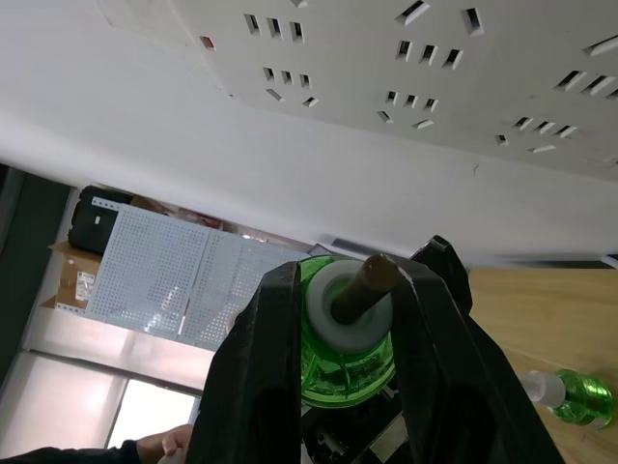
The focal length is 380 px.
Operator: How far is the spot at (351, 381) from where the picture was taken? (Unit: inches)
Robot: 4.0 in
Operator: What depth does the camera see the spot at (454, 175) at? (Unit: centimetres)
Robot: 23.5 cm
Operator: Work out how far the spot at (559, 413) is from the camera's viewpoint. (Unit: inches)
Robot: 13.2 in
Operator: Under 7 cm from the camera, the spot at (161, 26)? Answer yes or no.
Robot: no
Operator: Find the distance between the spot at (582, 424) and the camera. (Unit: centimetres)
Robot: 33.0 cm
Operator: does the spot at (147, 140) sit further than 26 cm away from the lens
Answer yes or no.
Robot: yes
